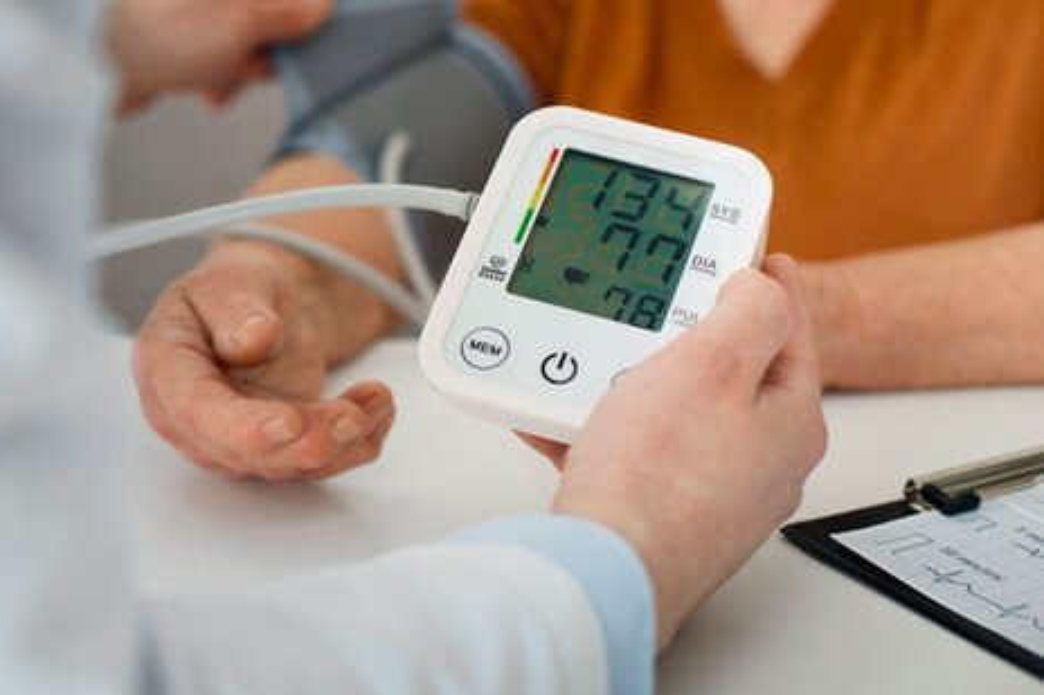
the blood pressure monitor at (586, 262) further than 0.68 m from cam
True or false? True
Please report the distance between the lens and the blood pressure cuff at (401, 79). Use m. 1.47 m, roughly.
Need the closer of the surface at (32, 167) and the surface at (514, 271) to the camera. The closer one is the surface at (32, 167).
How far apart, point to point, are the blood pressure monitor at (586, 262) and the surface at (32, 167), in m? 0.34 m or so.
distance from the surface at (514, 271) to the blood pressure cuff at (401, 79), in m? approx 0.46 m
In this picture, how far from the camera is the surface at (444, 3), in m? 1.51 m, roughly.
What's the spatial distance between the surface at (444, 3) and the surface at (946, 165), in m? roughly 0.29 m
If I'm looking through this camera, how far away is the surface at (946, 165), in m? 1.44 m from the camera.
